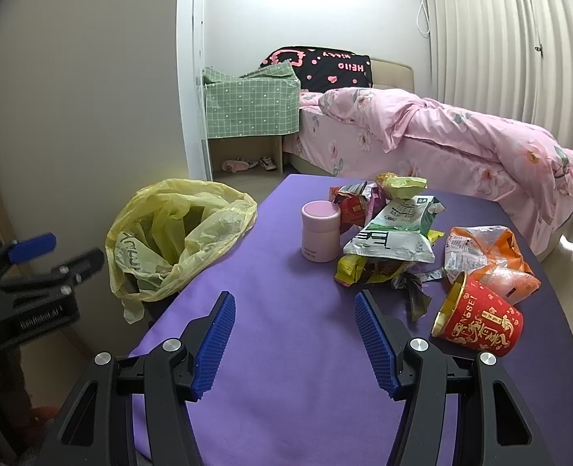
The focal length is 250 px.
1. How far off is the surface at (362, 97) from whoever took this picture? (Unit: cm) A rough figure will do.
Maybe 83 centimeters.
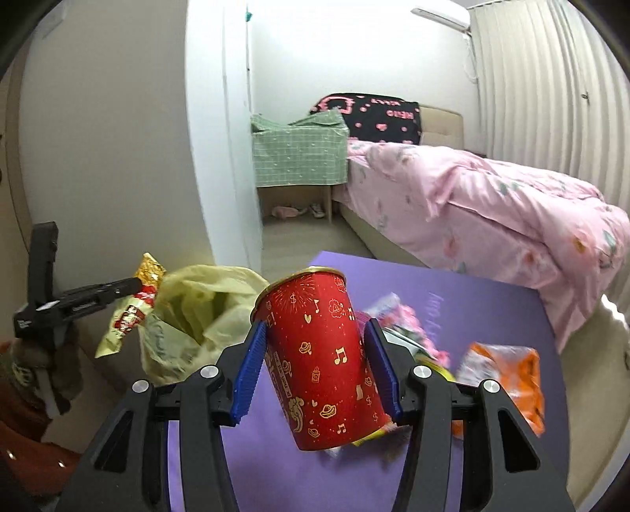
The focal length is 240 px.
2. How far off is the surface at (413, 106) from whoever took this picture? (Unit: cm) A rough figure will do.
Maybe 184 centimeters.
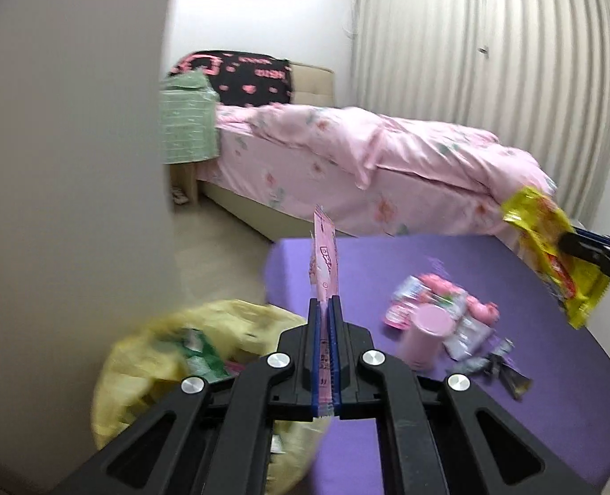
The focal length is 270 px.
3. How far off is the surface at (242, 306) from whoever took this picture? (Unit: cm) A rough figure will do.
Maybe 35 centimeters.
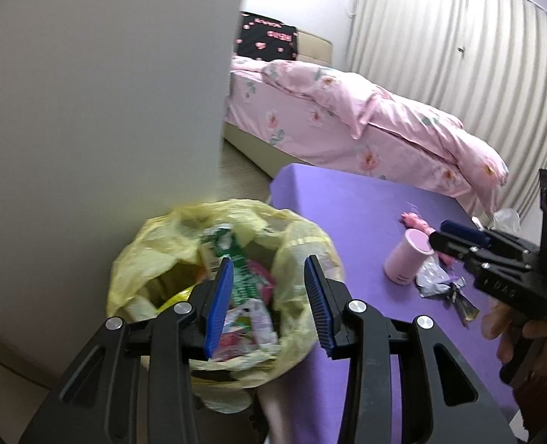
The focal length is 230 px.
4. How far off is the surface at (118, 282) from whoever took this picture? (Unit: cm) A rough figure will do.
Maybe 18 centimeters.
